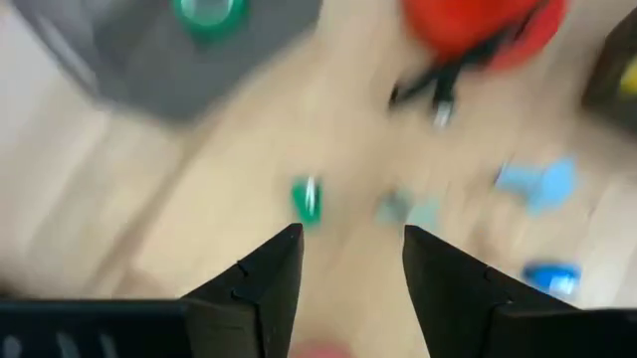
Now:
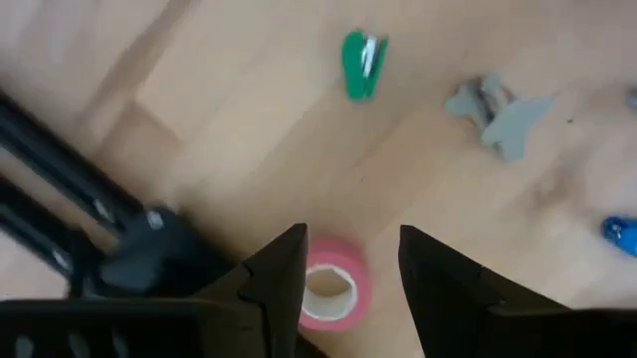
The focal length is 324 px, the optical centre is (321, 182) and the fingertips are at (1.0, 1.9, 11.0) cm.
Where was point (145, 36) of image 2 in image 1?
[144, 209]
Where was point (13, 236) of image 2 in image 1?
out of view
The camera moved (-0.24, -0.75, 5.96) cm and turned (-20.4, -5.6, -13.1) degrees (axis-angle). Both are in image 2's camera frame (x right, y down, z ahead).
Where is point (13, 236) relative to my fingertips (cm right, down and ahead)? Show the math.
In image 1: out of view, so can't triangulate
Depth by eye: about 22.7 cm
Right of the camera: about -21.9 cm
Down from the camera: about 3.8 cm
From the fingertips = (right, down, depth) - fingertips = (-21.9, 3.8, 22.7) - (1.0, 1.9, 11.0) = (-22.9, 1.9, 11.7) cm
Would the fingertips close on that exact spot? no
